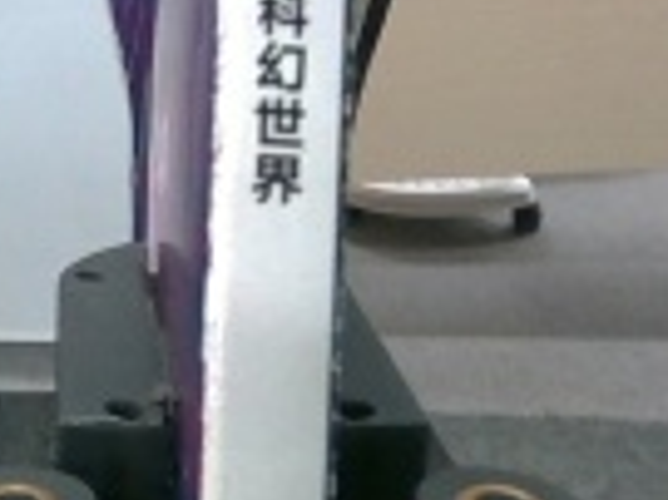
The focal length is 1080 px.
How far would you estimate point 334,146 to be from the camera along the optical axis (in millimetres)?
68

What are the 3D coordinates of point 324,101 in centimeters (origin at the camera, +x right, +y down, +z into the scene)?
(-0.1, -0.9, 6.8)

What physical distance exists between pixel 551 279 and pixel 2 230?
2.804 ft

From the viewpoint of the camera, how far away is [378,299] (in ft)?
5.824

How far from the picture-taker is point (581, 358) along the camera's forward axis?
5.171 feet

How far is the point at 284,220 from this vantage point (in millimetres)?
67

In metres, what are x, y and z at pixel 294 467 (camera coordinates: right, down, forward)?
(-0.003, 0.013, 0.067)

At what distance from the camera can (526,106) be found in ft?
4.508

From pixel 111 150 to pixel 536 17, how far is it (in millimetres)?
593

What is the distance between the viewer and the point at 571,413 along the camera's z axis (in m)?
1.469

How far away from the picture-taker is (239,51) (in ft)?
0.217

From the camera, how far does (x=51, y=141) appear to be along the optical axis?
5.019 feet

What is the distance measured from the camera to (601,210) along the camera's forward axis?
6.381ft

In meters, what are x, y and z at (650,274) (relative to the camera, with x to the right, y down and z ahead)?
(0.458, 0.038, 1.749)
